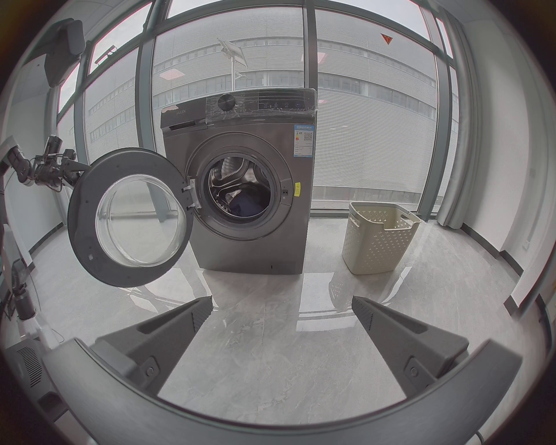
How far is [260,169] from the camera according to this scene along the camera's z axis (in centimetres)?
56.8

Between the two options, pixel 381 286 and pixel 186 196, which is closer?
pixel 186 196

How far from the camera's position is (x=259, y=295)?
0.677 meters

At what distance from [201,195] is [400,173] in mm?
1718

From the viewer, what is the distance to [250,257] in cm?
72.6

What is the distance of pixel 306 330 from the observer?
0.521 meters

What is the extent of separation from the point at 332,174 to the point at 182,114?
3.839ft

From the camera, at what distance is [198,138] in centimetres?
46.3

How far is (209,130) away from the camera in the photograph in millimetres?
448

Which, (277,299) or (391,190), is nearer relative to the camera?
(277,299)

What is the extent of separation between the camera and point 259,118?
16.93 inches

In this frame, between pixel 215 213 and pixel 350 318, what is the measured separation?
29.89 inches

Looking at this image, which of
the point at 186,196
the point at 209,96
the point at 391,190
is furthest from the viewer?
the point at 391,190

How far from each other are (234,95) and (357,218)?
2.362ft

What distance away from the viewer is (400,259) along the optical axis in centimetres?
71.6

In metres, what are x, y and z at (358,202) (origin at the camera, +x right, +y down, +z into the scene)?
(0.461, -0.111, 0.810)

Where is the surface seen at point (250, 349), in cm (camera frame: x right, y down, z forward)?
(-10.9, 48.5, 45.0)

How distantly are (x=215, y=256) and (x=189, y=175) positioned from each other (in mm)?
417

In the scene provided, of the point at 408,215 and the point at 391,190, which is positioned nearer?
the point at 408,215

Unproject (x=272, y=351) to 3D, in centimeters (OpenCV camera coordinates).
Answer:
(-2.2, 48.6, 44.8)

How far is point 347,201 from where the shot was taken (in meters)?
1.400

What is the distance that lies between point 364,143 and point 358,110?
0.915ft

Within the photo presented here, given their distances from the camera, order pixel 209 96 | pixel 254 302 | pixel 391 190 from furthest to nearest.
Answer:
pixel 391 190, pixel 254 302, pixel 209 96
